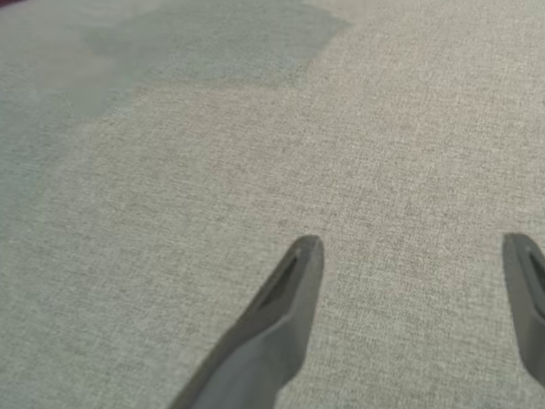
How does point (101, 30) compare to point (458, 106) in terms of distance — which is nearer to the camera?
point (458, 106)

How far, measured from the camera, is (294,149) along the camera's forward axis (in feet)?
0.757

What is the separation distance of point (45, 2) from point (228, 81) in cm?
24.5

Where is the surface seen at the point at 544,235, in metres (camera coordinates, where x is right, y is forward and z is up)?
(0.109, 0.164, -0.013)

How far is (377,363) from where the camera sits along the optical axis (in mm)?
155

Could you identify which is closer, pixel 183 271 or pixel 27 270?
pixel 183 271

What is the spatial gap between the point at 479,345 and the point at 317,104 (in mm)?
155

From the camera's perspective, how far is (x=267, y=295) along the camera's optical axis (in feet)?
0.296

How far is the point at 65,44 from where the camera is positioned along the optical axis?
36.5 cm

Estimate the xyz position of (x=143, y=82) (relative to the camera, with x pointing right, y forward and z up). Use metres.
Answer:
(-0.076, 0.304, 0.074)

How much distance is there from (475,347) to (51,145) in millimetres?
243

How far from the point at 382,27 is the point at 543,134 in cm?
14.5

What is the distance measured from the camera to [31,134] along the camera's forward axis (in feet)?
0.958

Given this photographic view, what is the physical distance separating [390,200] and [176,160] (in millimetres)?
112

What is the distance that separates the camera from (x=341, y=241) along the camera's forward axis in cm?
18.9

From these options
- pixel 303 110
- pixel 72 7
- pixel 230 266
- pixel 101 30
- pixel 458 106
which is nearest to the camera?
pixel 230 266

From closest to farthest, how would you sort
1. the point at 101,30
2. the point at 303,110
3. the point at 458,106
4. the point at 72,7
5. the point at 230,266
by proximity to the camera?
1. the point at 230,266
2. the point at 458,106
3. the point at 303,110
4. the point at 101,30
5. the point at 72,7

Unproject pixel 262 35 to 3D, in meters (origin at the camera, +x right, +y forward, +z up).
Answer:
(-0.006, 0.319, 0.115)

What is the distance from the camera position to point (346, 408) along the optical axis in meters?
0.151

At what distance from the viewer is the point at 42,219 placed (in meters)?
0.245

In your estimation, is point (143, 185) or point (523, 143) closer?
point (523, 143)

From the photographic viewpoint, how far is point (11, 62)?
14.19 inches

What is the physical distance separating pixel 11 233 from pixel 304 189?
13.8 cm
